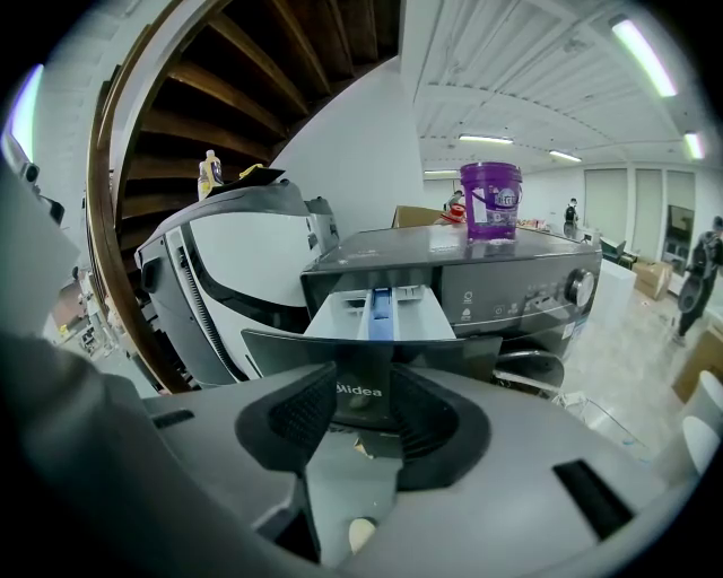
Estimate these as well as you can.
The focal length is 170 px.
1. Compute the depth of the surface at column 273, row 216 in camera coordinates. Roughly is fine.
The surface at column 273, row 216 is at a depth of 41 cm.
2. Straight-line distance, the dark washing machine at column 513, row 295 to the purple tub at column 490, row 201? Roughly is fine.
A straight line from the dark washing machine at column 513, row 295 to the purple tub at column 490, row 201 would be 26 cm long.
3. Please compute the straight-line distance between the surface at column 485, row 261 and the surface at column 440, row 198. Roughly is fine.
The direct distance between the surface at column 485, row 261 and the surface at column 440, row 198 works out to 589 cm.
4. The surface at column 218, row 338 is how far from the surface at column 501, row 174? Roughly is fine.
The actual distance between the surface at column 501, row 174 and the surface at column 218, row 338 is close to 88 cm.
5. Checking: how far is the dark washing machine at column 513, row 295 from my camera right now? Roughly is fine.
The distance between the lens and the dark washing machine at column 513, row 295 is 20 cm.
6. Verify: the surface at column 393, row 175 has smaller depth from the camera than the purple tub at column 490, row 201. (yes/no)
no
